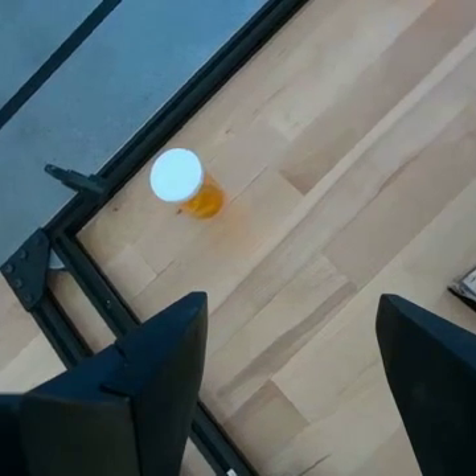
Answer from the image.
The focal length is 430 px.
side-to-side offset of the orange bottle from fingertips -> left 6.7 centimeters
How far ahead, along the approach direction, is the orange bottle from the gripper fingers? -> approx. 24.3 centimeters
